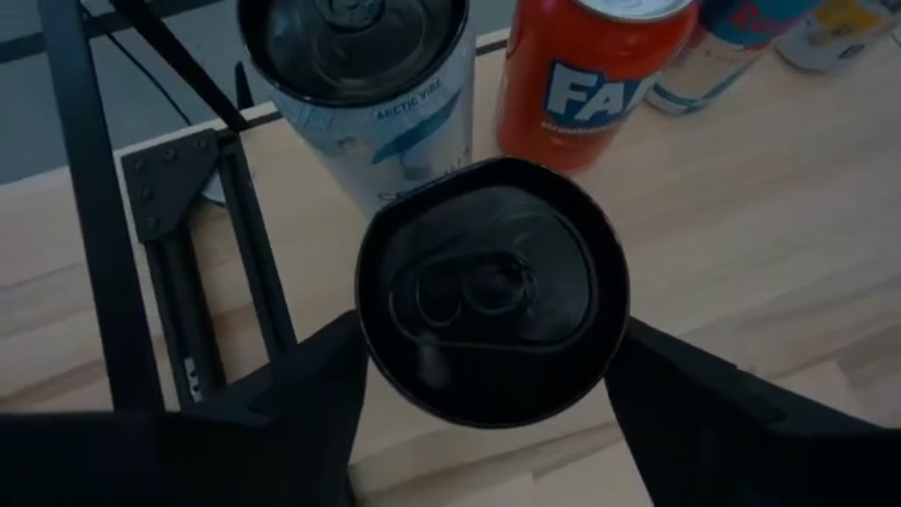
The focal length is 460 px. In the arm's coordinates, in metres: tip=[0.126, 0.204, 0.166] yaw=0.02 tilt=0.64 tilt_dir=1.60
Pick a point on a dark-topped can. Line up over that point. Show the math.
Dark-topped can: at (490, 306)
Spot straight below the gripper: (495, 337)
Offset right in the picture: about -0.002 m
Offset up in the picture: about 0.004 m
Picture right, in the arm's axes = (cos(yaw), sin(yaw)) = (cos(0.02), sin(0.02)) = (1.000, 0.020)
Picture up, in the arm's axes = (-sin(yaw), cos(yaw)) = (-0.020, 1.000)
Move = offset right * picture right + offset up * picture up = -0.002 * (1.000, 0.020) + 0.004 * (-0.020, 1.000) = (-0.002, 0.004) m
Target = tip + move = (0.126, 0.204) + (-0.002, 0.004) = (0.124, 0.208) m
Distance to move = sqrt((-0.002)^2 + 0.004^2) = 0.004 m
Lined up before the move (within 0.02 m)? 0.004 < 0.02, so yes
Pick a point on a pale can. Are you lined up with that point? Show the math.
Pale can: at (369, 78)
Spot straight below the gripper: (495, 337)
Offset right in the picture: about -0.029 m
Offset up in the picture: about 0.057 m
Picture right, in the arm's axes = (cos(yaw), sin(yaw)) = (cos(0.02), sin(0.02)) = (1.000, 0.020)
Picture up, in the arm's axes = (-sin(yaw), cos(yaw)) = (-0.020, 1.000)
Move = offset right * picture right + offset up * picture up = -0.029 * (1.000, 0.020) + 0.057 * (-0.020, 1.000) = (-0.030, 0.056) m
Target = tip + move = (0.126, 0.204) + (-0.030, 0.056) = (0.096, 0.260) m
Distance to move = sqrt((-0.030)^2 + 0.056^2) = 0.064 m
Lined up (within 0.02 m)? 0.064 >= 0.02, so no
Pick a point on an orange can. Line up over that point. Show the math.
Orange can: at (589, 73)
Spot straight below the gripper: (495, 337)
Offset right in the picture: about 0.039 m
Offset up in the picture: about 0.097 m
Picture right, in the arm's axes = (cos(yaw), sin(yaw)) = (cos(0.02), sin(0.02)) = (1.000, 0.020)
Picture up, in the arm's axes = (-sin(yaw), cos(yaw)) = (-0.020, 1.000)
Move = offset right * picture right + offset up * picture up = 0.039 * (1.000, 0.020) + 0.097 * (-0.020, 1.000) = (0.037, 0.098) m
Target = tip + move = (0.126, 0.204) + (0.037, 0.098) = (0.163, 0.302) m
Distance to move = sqrt(0.037^2 + 0.098^2) = 0.105 m
Lined up before the move (within 0.02 m)? 0.105 >= 0.02, so no
